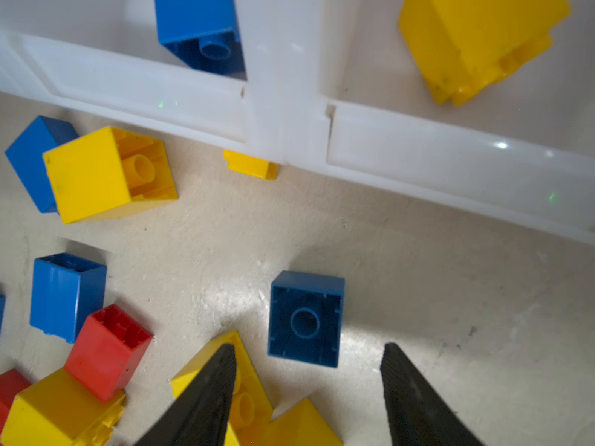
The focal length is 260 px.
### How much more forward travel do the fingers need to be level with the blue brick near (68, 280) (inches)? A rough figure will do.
The approach depth from the fingertips to the blue brick near (68, 280) is about 2 inches.

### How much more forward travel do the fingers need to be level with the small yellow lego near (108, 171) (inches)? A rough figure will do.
The approach depth from the fingertips to the small yellow lego near (108, 171) is about 2 inches.

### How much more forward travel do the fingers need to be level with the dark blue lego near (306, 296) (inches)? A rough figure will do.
The approach depth from the fingertips to the dark blue lego near (306, 296) is about 1 inch.

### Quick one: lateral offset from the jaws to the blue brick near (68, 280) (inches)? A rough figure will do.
With respect to the gripper tips, the lateral displacement of the blue brick near (68, 280) is 5 inches to the left.

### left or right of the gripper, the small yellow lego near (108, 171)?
To bring the tool in line with the small yellow lego near (108, 171), nudge it left.

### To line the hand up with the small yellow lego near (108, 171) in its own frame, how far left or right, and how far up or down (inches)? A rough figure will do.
In the tool frame, pointing the fingers straight at the small yellow lego near (108, 171) calls for a shift of 3 inches to the left and 2 inches up.

